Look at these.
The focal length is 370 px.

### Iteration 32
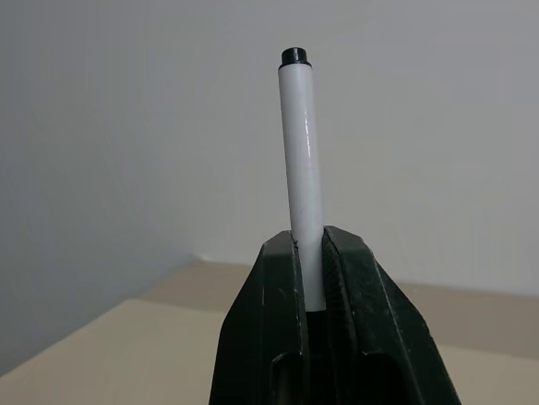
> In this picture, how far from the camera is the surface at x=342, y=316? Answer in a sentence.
The z-distance from the camera to the surface at x=342, y=316 is 6.3 centimeters.
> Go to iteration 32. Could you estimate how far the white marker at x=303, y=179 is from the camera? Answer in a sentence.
From where the picture was taken, the white marker at x=303, y=179 is about 8.9 centimeters away.
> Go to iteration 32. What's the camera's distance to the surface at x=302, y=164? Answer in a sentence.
The distance from the camera to the surface at x=302, y=164 is 8.9 centimeters.

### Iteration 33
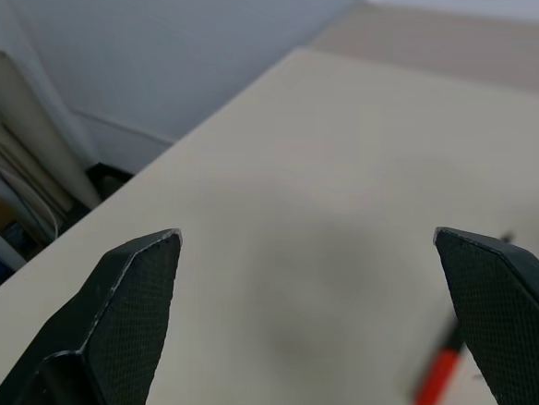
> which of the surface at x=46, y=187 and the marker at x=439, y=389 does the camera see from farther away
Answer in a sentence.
Between the marker at x=439, y=389 and the surface at x=46, y=187, the one that lies farther from the camera is the surface at x=46, y=187.
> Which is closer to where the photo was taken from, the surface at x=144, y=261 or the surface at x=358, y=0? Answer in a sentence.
Looking at the surface at x=144, y=261 and the surface at x=358, y=0, what sits nearer the lens is the surface at x=144, y=261.
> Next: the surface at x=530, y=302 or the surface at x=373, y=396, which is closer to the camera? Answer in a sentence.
Of the surface at x=530, y=302 and the surface at x=373, y=396, nearest the camera position is the surface at x=530, y=302.
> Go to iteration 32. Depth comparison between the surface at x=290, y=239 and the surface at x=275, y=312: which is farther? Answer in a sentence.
When the surface at x=290, y=239 and the surface at x=275, y=312 are compared by camera distance, the farther is the surface at x=290, y=239.

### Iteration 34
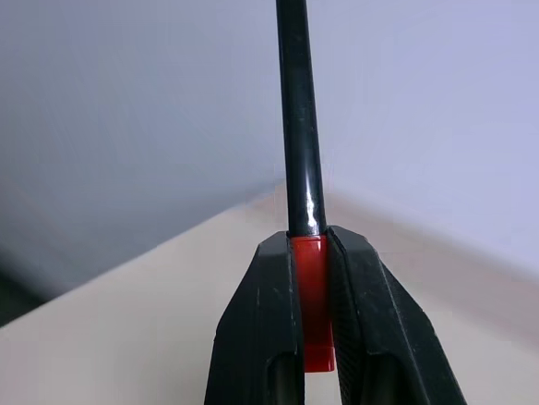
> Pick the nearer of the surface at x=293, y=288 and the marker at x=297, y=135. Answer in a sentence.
Checking the surface at x=293, y=288 against the marker at x=297, y=135, the one with less depth is the surface at x=293, y=288.

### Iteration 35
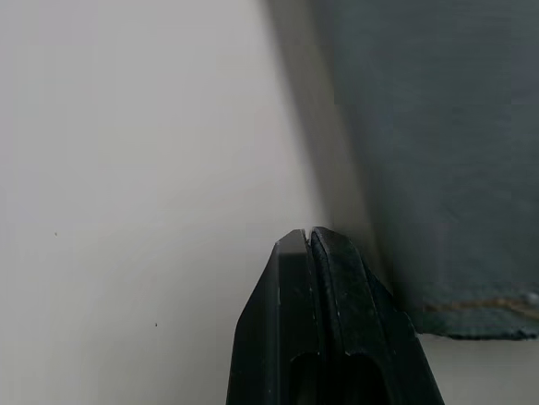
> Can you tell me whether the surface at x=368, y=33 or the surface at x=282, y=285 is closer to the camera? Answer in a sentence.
Out of the surface at x=368, y=33 and the surface at x=282, y=285, closest to the camera is the surface at x=282, y=285.
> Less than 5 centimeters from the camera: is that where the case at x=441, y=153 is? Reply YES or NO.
NO
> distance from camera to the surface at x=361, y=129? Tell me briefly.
The scene depth at the surface at x=361, y=129 is 8.9 centimeters.
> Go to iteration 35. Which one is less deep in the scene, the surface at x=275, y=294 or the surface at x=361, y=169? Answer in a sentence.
Comparing the surface at x=275, y=294 with the surface at x=361, y=169, the nearer to the camera is the surface at x=275, y=294.

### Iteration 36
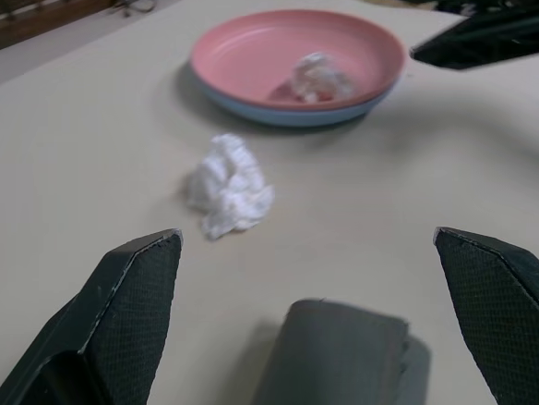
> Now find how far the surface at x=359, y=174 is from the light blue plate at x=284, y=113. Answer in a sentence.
A straight line from the light blue plate at x=284, y=113 to the surface at x=359, y=174 would be 7.2 centimeters long.
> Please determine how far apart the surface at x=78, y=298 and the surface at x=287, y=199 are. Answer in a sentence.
The surface at x=78, y=298 and the surface at x=287, y=199 sit about 18.1 centimeters from each other.
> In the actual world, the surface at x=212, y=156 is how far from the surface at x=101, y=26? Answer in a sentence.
distance from the surface at x=212, y=156 to the surface at x=101, y=26 is roughly 34.8 centimeters
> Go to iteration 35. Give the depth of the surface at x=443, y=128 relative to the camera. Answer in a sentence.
The distance from the camera to the surface at x=443, y=128 is 8.0 centimeters.

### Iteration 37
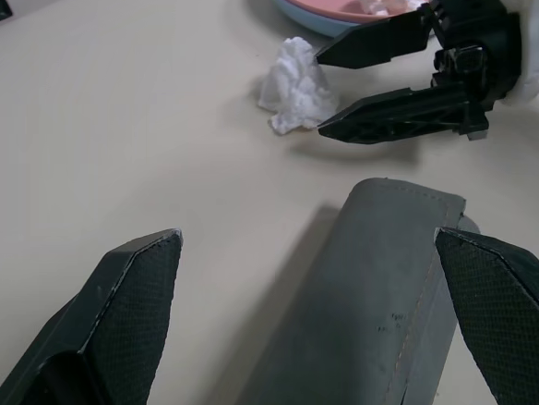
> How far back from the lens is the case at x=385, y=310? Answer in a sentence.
The case at x=385, y=310 lies at roughly 12.5 centimeters from the camera.
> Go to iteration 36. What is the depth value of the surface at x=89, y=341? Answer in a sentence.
The z-distance from the camera to the surface at x=89, y=341 is 5.6 centimeters.
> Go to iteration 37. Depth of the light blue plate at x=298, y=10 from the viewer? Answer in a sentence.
The camera's distance to the light blue plate at x=298, y=10 comes out to 28.8 centimeters.
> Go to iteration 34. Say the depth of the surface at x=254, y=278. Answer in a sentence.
In camera coordinates, the surface at x=254, y=278 has a depth of 7.3 centimeters.
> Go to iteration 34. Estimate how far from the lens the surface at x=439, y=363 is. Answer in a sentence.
From the look of it, the surface at x=439, y=363 is 5.8 centimeters from the camera.
